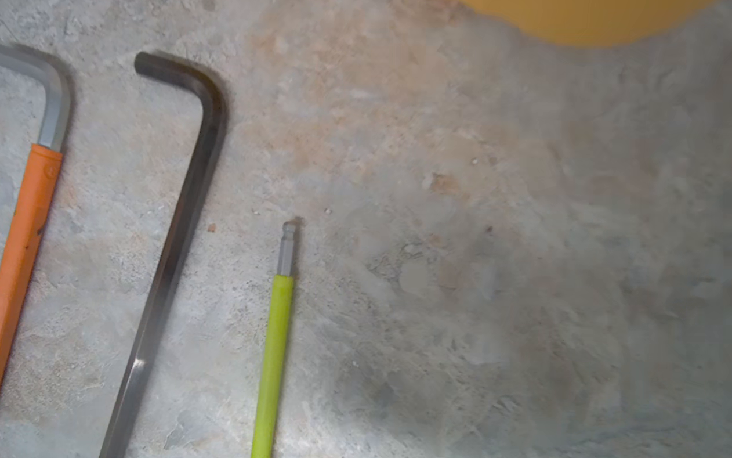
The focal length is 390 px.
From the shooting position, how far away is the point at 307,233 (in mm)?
149

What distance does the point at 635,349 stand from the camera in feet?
0.467

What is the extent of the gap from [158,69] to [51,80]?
0.163 ft

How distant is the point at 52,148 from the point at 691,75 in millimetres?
236

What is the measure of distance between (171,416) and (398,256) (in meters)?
0.112

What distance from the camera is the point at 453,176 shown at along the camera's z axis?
14.7 cm

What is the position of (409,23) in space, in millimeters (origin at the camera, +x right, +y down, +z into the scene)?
(14, -68, 150)

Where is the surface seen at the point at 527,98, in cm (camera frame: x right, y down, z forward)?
(5.3, -4.0, 14.7)

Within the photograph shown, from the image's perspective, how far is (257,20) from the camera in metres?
0.154

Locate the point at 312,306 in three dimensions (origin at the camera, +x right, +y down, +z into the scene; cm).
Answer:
(-2.1, 2.8, 14.8)

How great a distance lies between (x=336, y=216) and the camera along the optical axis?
0.149 metres

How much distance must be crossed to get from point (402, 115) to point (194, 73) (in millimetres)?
81

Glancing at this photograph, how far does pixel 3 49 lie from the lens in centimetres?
15.0

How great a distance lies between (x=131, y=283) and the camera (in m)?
0.152

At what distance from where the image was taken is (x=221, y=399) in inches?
5.81

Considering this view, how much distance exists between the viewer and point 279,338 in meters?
0.143

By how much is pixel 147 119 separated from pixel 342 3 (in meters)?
0.089

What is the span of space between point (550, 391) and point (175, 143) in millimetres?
165
